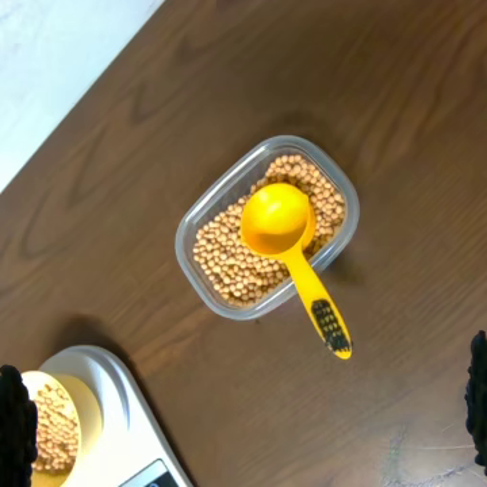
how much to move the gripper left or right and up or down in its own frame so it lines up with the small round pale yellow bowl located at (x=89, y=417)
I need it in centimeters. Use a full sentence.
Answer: The sideways and vertical offset from the gripper's axis to the small round pale yellow bowl located at (x=89, y=417) is 14.3 cm left and 26.5 cm down.
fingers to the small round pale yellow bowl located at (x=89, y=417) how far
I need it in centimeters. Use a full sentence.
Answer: The small round pale yellow bowl located at (x=89, y=417) sits 38.9 cm from the gripper's fingertips.
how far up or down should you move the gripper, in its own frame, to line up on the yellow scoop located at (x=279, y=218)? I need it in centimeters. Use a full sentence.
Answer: For the arm to point straight at the yellow scoop located at (x=279, y=218), its up/down shift in the gripper's own frame is 7.3 cm down.
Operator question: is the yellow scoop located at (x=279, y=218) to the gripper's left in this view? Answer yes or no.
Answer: No.
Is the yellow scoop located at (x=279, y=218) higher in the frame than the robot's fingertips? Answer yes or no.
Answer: Yes.
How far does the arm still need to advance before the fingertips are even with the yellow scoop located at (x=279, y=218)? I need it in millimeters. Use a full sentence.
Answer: To be level with the yellow scoop located at (x=279, y=218), the gripper must still advance 294 mm.
